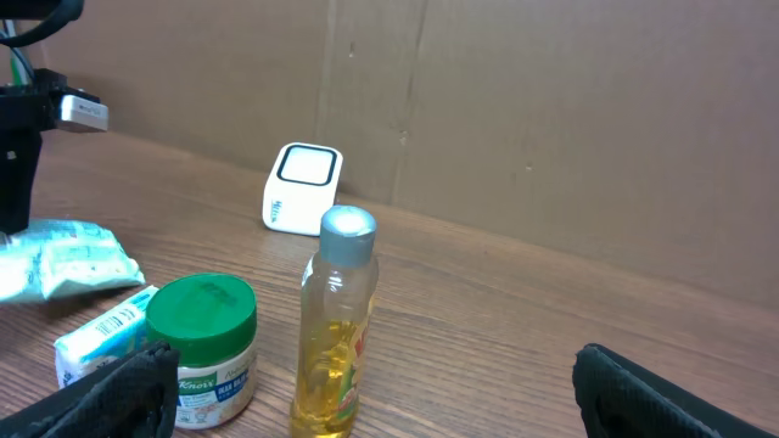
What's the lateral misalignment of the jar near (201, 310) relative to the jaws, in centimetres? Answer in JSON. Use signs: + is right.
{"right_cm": -11.7}
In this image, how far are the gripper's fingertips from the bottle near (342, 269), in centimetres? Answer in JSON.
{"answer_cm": 12.4}
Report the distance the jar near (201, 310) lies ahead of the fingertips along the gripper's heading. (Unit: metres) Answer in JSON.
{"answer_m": 0.127}
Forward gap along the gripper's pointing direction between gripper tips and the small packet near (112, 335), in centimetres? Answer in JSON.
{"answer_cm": 13.0}
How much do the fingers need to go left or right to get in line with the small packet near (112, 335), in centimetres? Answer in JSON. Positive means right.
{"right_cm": -18.2}
